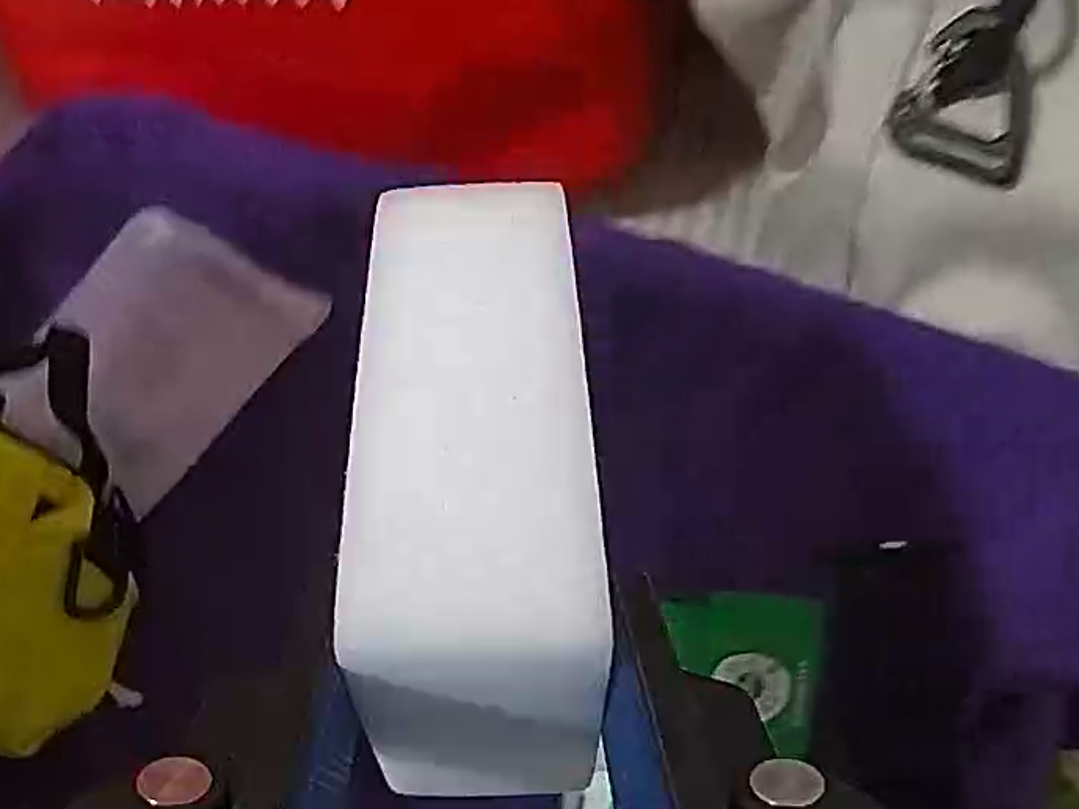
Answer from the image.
Operator: I'm trying to figure out if the white foam block or the purple cloth at (777, 428) is closer to the camera. Which?
Robot: white foam block
Operator: What width must the gripper clear to close on the white foam block? In millimetres, please. Just the number.
Robot: 29
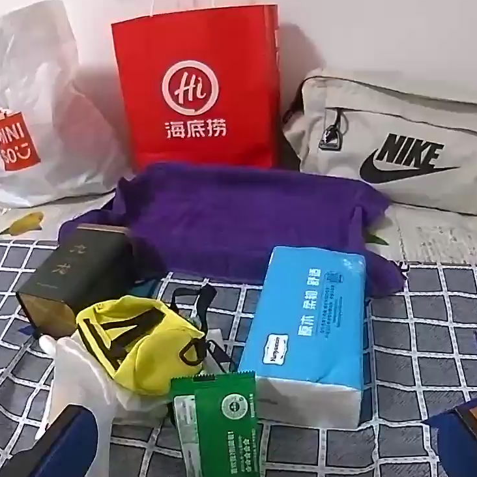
Operator: I'm trying to figure out if the green packet or the yellow pouch is closer to the camera. Which?
Robot: green packet
Operator: What width must the gripper clear to close on the blue tissue pack? In millimetres, please. Just the number.
Robot: 85
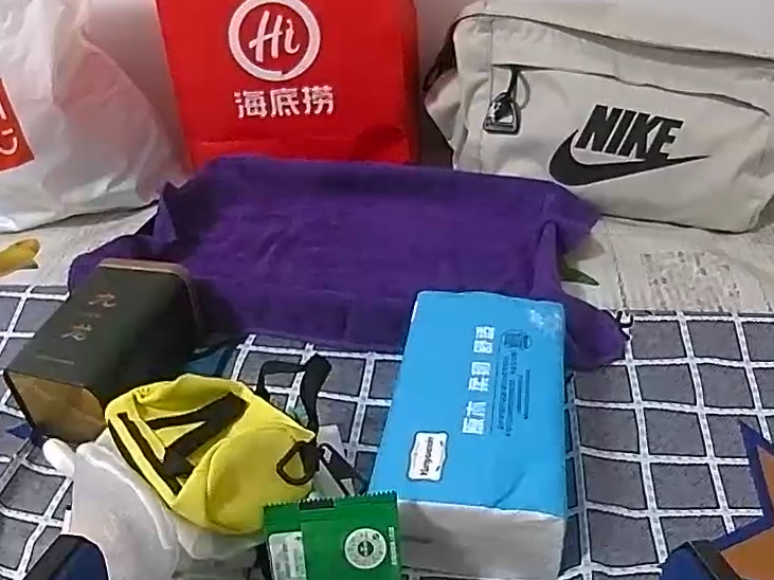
Operator: I'm trying to figure out if the blue tissue pack or the purple towel is closer to the camera. Which?
Robot: blue tissue pack
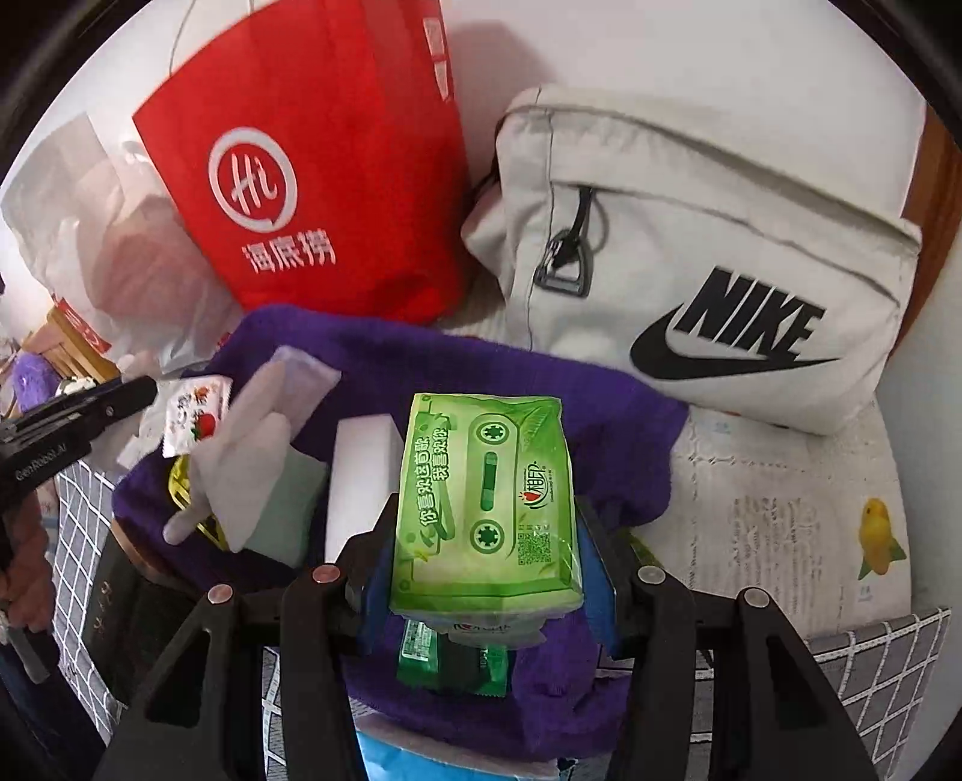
Operator: I'm trying to figure out if the grey Nike bag or the light green tissue pack is closer to the camera. Which?
Robot: light green tissue pack
